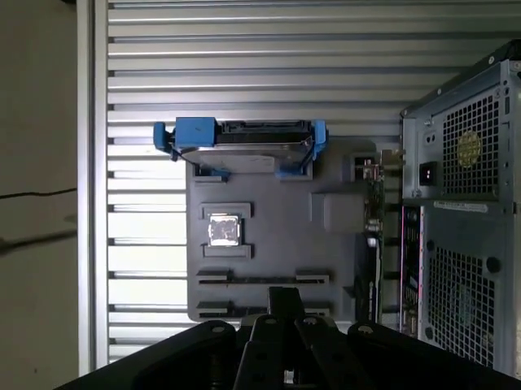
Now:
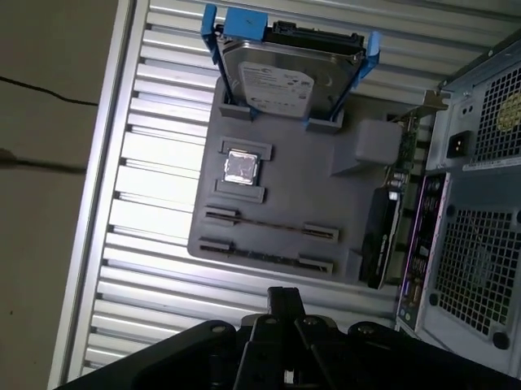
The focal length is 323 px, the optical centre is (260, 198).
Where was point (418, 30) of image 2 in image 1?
[371, 63]
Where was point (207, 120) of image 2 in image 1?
[183, 188]
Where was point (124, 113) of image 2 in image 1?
[104, 196]
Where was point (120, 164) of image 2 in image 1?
[108, 245]
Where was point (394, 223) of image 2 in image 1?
[378, 269]
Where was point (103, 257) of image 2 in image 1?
[109, 335]
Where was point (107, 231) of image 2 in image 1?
[109, 310]
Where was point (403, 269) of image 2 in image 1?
[398, 297]
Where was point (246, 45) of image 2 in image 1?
[200, 148]
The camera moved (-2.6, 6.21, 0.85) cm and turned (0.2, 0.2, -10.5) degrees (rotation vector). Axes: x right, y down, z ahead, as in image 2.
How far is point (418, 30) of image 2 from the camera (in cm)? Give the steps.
Same point in image 1: (371, 63)
Lens distortion: small
With the camera's turn undone = (371, 63) rotated by (-0.2, -0.2, 10.5) degrees = (392, 87)
Disparity in y = 87 - 30 = 57 px
Pixels from centre = 87 - 198 = -111 px
Depth = (focal length * move down - pixels from centre * move ahead) / disparity = (323 * 6.21 - (-111) * 0.85) / 57 = (2005.83 - (-94.35)) / 57 = 2100.18 / 57 = 36.8 cm
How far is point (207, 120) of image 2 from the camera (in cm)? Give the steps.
Same point in image 1: (183, 188)
Lens distortion: small
With the camera's turn undone = (183, 188) rotated by (-0.2, -0.2, 10.5) degrees = (185, 175)
Disparity in y = 175 - 120 = 55 px
Pixels from centre = 175 - 198 = -23 px
Depth = (focal length * move down - pixels from centre * move ahead) / disparity = (323 * 6.21 - (-23) * 0.85) / 55 = (2005.83 - (-19.55)) / 55 = 2025.38 / 55 = 36.8 cm
